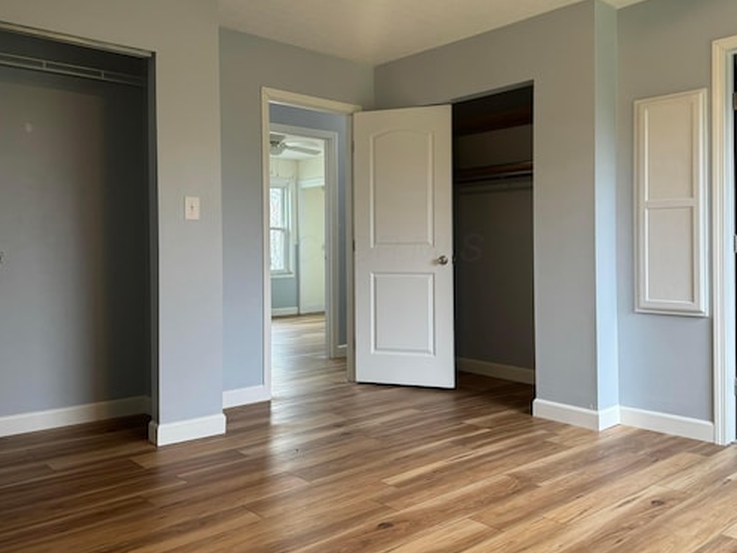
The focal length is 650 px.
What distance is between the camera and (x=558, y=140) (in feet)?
12.3

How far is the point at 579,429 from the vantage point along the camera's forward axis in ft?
11.9

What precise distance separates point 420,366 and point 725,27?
2.85 m

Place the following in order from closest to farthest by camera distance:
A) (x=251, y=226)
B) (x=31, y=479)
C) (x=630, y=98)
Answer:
1. (x=31, y=479)
2. (x=630, y=98)
3. (x=251, y=226)

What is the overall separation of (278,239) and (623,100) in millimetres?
7384

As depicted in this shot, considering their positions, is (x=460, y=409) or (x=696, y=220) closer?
(x=696, y=220)

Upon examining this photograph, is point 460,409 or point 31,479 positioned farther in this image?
point 460,409

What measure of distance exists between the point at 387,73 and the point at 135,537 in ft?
12.0

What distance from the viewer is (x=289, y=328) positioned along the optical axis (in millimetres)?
8458

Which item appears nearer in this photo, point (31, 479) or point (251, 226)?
point (31, 479)

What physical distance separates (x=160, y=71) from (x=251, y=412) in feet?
6.80

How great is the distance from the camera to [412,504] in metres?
2.59

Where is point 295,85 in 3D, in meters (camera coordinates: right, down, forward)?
(-0.51, -1.34, 4.47)

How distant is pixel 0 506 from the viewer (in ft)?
8.70

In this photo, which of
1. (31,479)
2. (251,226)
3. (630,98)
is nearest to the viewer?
(31,479)

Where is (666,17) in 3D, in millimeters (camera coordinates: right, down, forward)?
(1654, -1440, 3472)

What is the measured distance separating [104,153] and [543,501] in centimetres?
316

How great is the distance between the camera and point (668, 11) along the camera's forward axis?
3.46 metres

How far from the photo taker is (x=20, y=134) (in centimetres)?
367

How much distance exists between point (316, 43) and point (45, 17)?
1.83 m

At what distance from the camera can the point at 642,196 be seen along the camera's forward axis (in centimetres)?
358

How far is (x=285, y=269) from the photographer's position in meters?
10.3

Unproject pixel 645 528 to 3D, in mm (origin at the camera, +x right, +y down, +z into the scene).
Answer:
(1005, 912, 2351)
